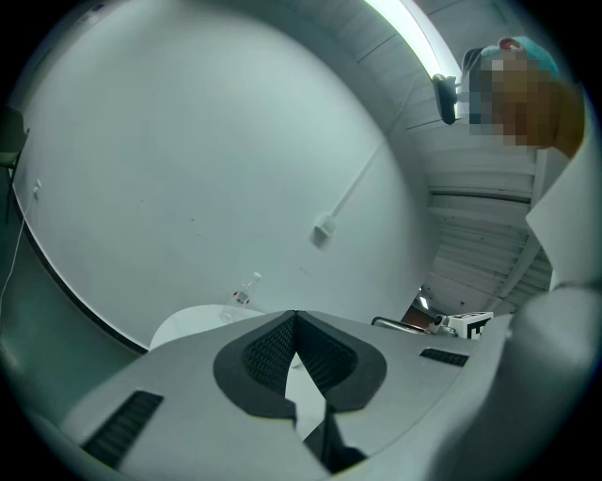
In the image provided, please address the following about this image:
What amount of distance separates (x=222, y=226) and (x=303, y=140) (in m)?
0.565

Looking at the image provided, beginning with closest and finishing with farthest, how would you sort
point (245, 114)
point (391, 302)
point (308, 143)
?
1. point (245, 114)
2. point (308, 143)
3. point (391, 302)

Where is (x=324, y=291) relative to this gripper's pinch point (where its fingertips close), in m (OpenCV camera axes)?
(0.140, 0.273, 0.751)

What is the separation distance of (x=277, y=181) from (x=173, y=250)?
1.823 ft

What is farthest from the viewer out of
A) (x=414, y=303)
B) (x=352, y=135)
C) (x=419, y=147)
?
(x=414, y=303)

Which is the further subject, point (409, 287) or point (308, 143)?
point (409, 287)

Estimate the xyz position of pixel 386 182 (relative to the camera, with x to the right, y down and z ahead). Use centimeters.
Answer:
(63.1, -42.6, 91.4)

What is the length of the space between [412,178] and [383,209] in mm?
573

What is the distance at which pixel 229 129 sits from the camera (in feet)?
1.581

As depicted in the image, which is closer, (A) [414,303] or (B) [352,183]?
(B) [352,183]

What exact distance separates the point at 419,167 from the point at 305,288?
1.614 meters

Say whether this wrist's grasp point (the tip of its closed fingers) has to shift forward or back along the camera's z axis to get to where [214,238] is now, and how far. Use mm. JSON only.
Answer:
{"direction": "forward", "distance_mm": 447}

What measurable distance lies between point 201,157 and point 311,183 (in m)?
0.516

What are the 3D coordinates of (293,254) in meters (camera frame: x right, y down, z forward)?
(-0.034, 0.072, 0.723)

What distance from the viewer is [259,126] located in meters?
0.527

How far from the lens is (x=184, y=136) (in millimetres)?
413

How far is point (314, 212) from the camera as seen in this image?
0.724m

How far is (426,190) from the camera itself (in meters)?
1.233

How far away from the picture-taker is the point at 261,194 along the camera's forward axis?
0.601 m

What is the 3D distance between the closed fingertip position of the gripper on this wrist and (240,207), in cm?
57.3

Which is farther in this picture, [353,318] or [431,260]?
[431,260]

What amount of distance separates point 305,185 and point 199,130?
54.4 cm

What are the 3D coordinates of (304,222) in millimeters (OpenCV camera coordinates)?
(19, -92, 712)

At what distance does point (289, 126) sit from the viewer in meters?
0.578

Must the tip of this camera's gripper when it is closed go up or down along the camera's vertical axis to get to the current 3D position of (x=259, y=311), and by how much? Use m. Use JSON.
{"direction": "down", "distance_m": 0.331}

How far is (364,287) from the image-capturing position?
3.382ft

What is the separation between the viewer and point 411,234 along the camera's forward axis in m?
1.209
